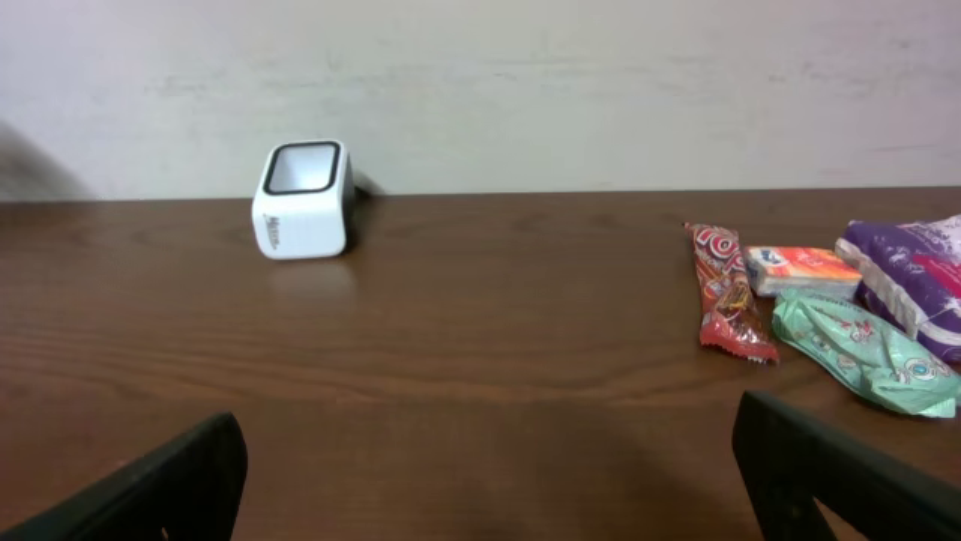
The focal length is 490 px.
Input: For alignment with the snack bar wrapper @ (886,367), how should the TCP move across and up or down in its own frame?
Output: 24.6cm to the right, 10.3cm down
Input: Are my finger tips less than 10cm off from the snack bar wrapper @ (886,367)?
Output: No
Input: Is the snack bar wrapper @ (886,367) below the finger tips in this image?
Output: No
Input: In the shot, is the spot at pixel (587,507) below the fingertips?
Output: Yes
